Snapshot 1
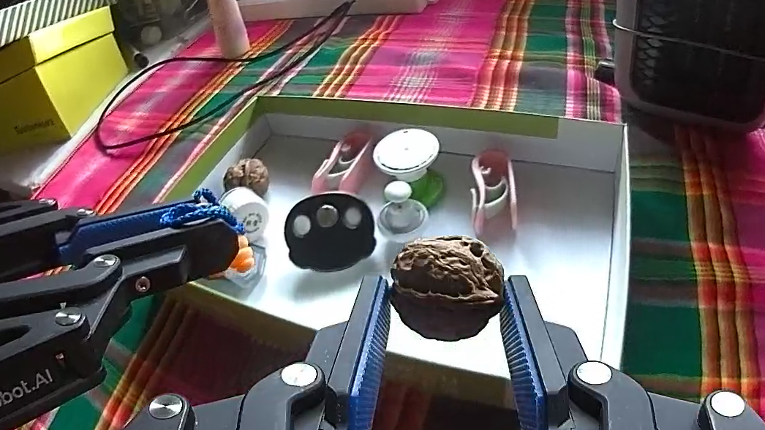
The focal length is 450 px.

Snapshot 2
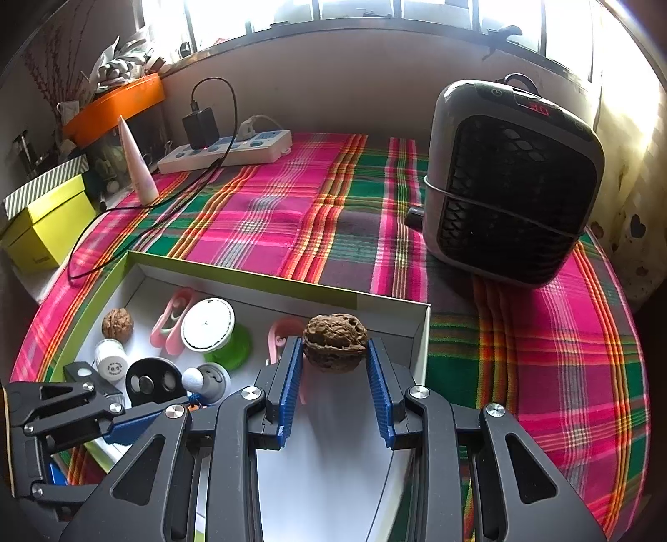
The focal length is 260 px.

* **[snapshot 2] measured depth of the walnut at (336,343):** 4.2 in
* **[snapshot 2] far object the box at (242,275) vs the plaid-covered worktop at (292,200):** the plaid-covered worktop
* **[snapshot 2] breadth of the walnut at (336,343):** 1.1 in
